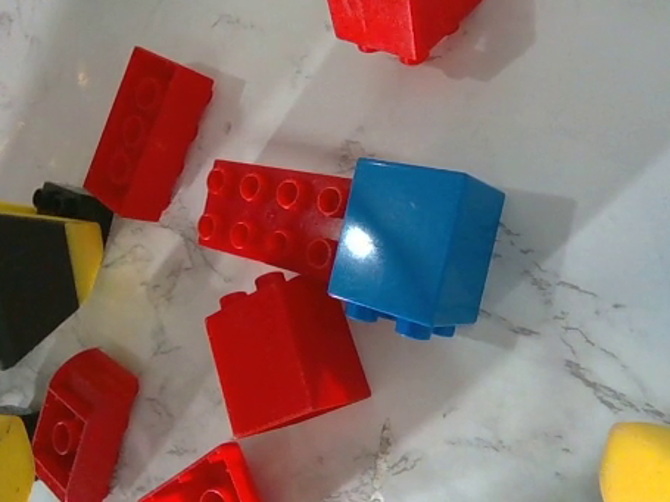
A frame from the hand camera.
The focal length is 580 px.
Prompt: The arm must reach the flat red brick at (277,215), starting from the blue brick at (417,245); which direction across the image is that, left or right?
1: left
2: right
Response: 1

Prompt: From the camera's view, would pushing the blue brick at (417,245) on its right side make it slide toward the flat red brick at (277,215)?
1: yes
2: no
Response: 1

